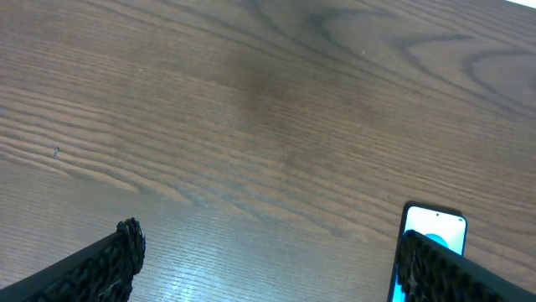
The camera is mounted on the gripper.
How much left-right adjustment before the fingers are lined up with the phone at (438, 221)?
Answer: 19.8 centimetres to the right, approximately.
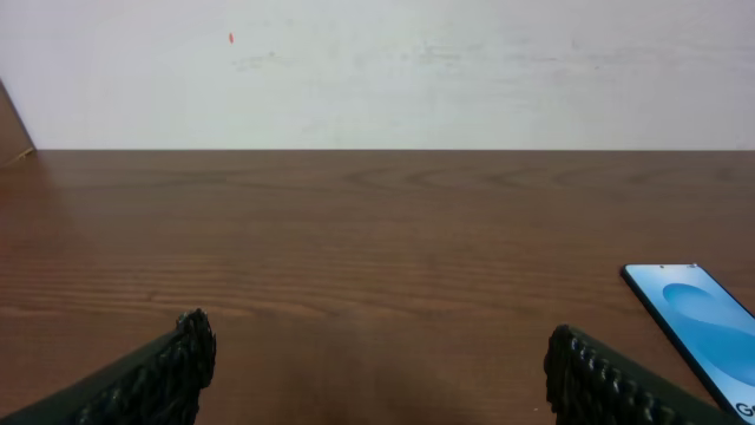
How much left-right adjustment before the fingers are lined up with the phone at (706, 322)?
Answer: 26.4 centimetres to the right, approximately.
